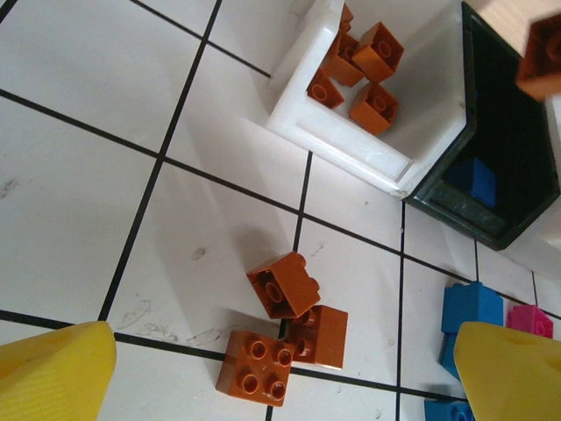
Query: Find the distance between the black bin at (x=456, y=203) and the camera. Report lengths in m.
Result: The depth is 0.273 meters.
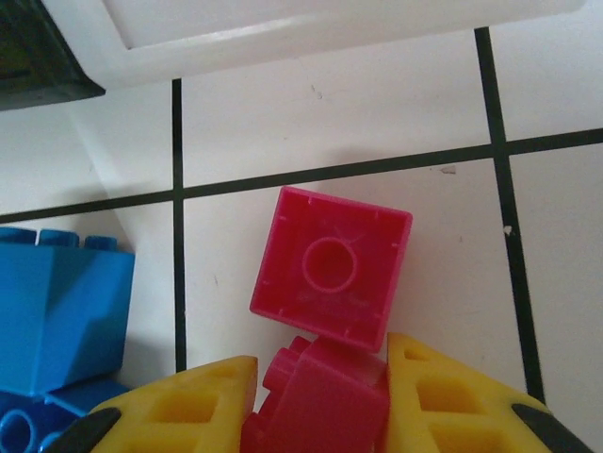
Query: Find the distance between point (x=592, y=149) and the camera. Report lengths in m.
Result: The depth is 0.095 meters.
